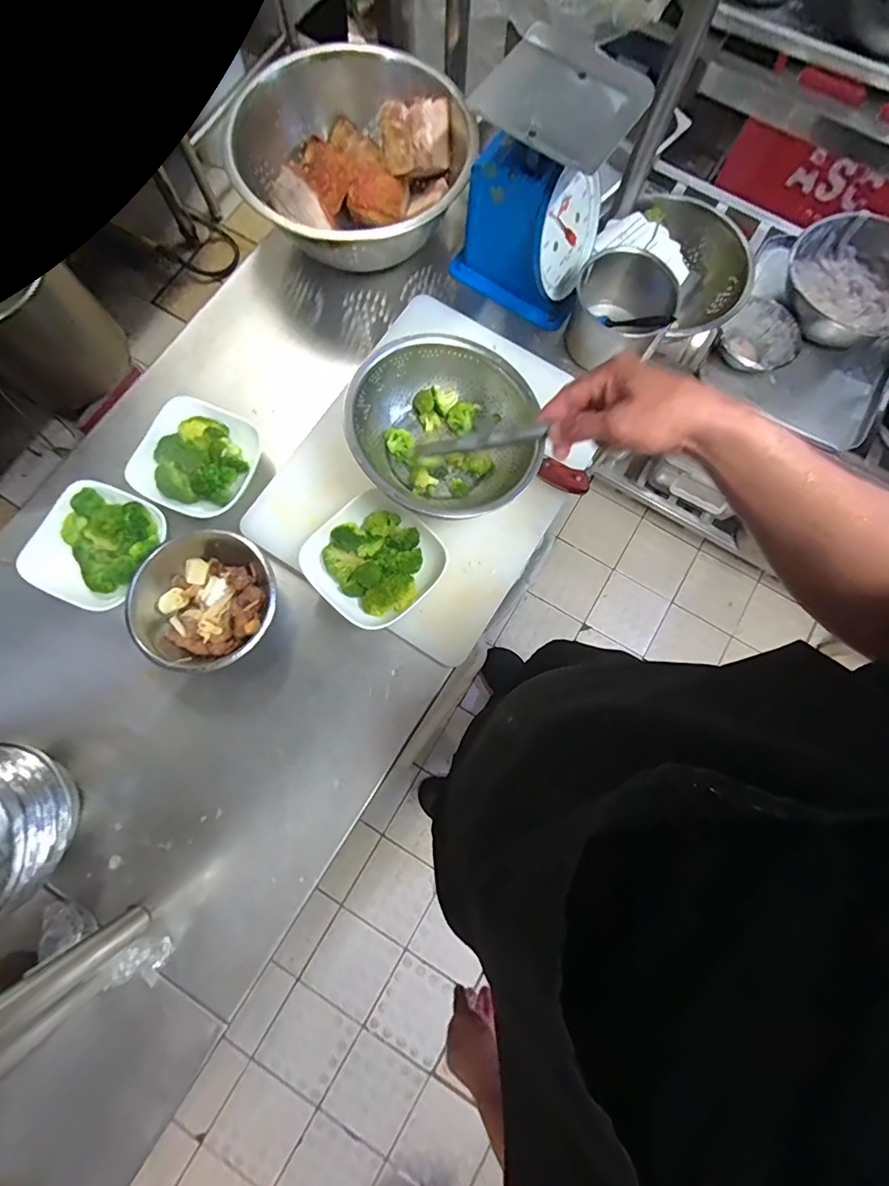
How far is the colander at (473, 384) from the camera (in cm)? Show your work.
Edges: (347, 443), (543, 445)
True size ≈ 23.7 cm
Size in the image = sqrt((543 - 347)^2 + (445 - 443)^2) = 196 px
Focal length ≈ 490 px
Distance from the camera = focal length * true size / size in the image = 490 * 23.7 / 196 = 59.2 cm
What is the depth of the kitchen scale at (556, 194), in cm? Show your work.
Edges: (586, 39), (486, 297)
True size ≈ 36.8 cm
Size in the image = sqrt((586 - 486)^2 + (297 - 39)^2) = 277 px
Distance from the camera = focal length * true size / size in the image = 490 * 36.8 / 277 = 65.1 cm
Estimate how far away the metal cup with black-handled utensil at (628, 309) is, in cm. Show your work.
Edges: (604, 251), (604, 363)
True size ≈ 15.7 cm
Size in the image = 363 - 251 = 112 px
Distance from the camera = focal length * true size / size in the image = 490 * 15.7 / 112 = 68.7 cm
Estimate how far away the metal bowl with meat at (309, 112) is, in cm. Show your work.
Edges: (223, 152), (478, 152)
True size ≈ 36.3 cm
Size in the image = 478 - 223 = 255 px
Distance from the camera = focal length * true size / size in the image = 490 * 36.3 / 255 = 69.8 cm
